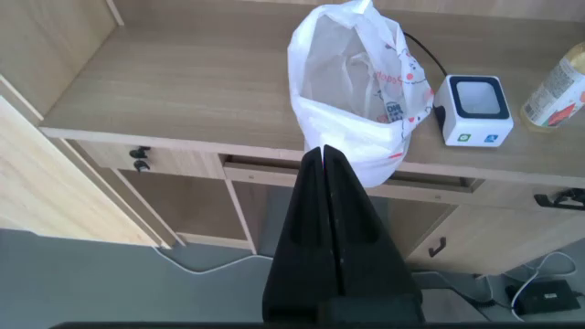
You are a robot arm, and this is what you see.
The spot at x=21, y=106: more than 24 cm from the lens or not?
Yes
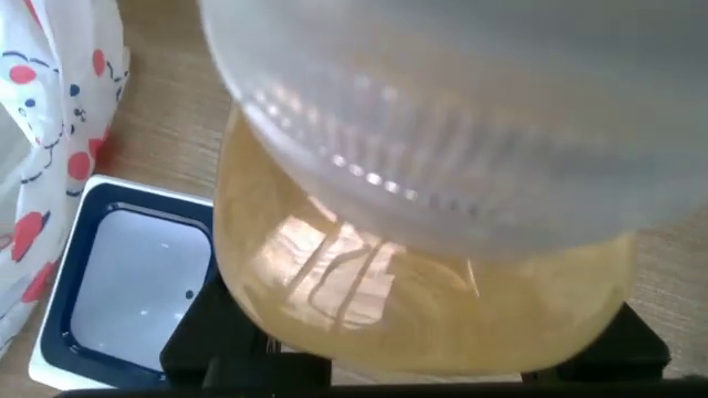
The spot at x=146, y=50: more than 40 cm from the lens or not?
No
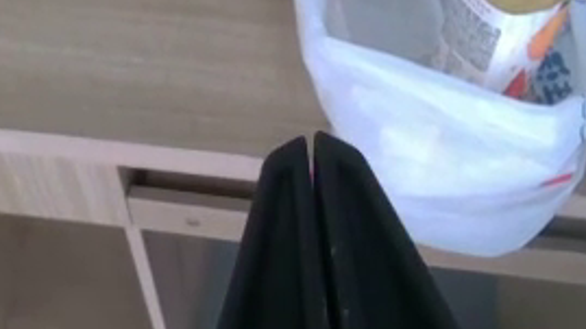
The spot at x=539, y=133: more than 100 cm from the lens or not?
No
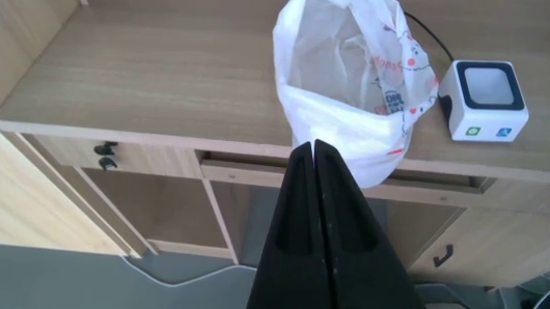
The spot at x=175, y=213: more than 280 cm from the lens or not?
No
